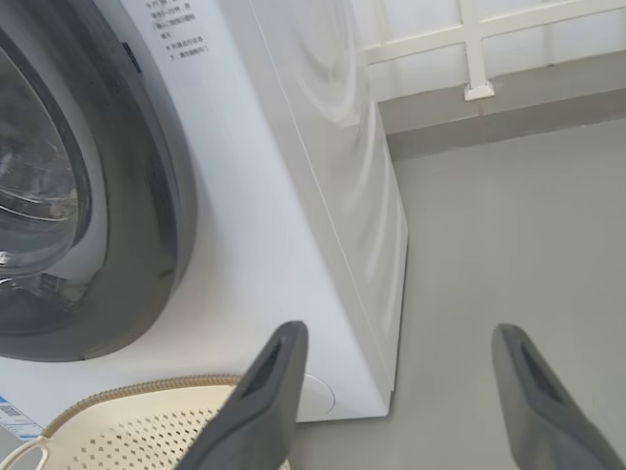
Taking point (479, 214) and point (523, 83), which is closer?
point (479, 214)

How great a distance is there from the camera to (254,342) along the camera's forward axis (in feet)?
1.59

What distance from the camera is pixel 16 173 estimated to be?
0.46 meters

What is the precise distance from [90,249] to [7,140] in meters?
0.12

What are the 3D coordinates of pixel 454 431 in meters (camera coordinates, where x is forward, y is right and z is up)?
(0.485, 0.154, -0.215)

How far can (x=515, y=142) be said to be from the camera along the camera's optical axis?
3.200 ft

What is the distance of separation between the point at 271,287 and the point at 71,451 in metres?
0.33

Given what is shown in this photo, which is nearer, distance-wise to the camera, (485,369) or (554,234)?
(485,369)

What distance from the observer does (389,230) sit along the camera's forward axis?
2.147 feet

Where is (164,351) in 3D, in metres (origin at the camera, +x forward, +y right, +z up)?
(0.520, -0.155, -0.124)

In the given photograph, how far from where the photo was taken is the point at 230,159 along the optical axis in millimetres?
365

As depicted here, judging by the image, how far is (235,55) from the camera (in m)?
0.32

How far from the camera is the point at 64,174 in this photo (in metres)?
0.43

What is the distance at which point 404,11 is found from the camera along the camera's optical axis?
3.356 feet

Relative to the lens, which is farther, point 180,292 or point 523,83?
point 523,83

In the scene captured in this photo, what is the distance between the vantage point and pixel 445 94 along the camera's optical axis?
109.8cm

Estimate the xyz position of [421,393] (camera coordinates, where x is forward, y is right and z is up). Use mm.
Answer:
(542, 131, -191)

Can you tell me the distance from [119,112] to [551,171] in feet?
2.54

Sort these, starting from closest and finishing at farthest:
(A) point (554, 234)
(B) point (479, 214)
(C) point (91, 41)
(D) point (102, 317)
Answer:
(C) point (91, 41) → (D) point (102, 317) → (A) point (554, 234) → (B) point (479, 214)

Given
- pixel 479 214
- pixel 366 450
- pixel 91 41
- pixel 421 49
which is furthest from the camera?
pixel 421 49

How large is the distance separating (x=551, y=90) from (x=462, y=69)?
0.21 metres

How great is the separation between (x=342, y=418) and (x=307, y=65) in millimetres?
381

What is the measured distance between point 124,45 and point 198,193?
0.12 meters
